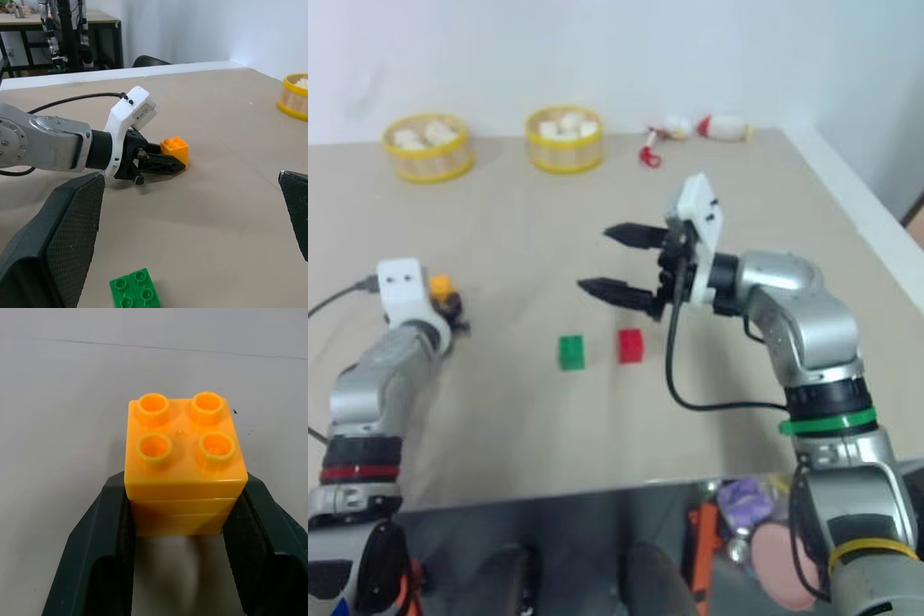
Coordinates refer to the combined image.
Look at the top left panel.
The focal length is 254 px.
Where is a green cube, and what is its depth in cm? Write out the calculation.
Pixel: (130, 292)
Edges: (113, 297), (154, 287)
Span in pixels = √((154 - 113)² + (297 - 287)²) = 42 px
Real span ≈ 3.2 cm
Depth = focal length · real span / span in pixels = 254 · 3.2 / 42 = 19.4 cm
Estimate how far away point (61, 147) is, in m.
0.264
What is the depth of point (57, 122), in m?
0.267
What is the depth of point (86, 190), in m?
0.080
